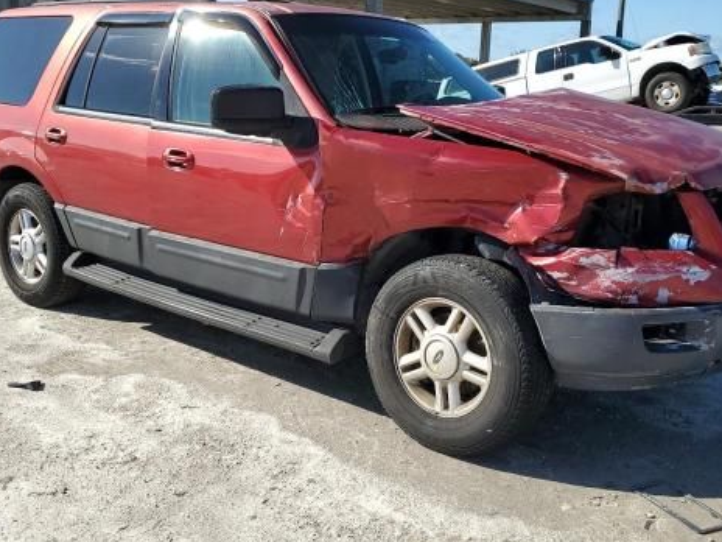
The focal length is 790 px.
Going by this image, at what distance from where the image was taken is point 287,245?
3657mm

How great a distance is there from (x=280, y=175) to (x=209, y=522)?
5.08 ft

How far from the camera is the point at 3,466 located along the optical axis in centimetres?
317

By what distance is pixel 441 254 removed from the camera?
3.37m

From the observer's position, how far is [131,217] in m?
4.37

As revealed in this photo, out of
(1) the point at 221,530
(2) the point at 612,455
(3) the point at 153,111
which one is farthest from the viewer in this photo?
(3) the point at 153,111

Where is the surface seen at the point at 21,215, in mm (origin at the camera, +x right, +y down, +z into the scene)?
(-2225, -362, 5159)

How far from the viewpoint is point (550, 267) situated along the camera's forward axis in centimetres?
296

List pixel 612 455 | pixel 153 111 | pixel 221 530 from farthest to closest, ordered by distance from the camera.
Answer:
pixel 153 111 → pixel 612 455 → pixel 221 530

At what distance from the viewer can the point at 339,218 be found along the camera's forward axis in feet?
11.4

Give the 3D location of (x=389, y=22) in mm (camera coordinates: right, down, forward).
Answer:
(165, -1423, 4475)

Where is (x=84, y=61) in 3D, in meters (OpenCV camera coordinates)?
(-1.67, -1.27, 4.72)

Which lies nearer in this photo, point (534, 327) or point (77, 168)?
point (534, 327)

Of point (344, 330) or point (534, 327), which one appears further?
point (344, 330)

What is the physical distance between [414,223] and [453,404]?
764 mm

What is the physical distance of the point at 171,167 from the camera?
407 centimetres

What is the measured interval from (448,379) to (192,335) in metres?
2.03

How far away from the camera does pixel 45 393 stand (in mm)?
3870

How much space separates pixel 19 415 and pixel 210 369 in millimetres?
974

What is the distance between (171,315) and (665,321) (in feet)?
10.7

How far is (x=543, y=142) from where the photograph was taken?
9.71ft

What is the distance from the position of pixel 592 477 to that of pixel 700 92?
1296 cm

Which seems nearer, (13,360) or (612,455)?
(612,455)
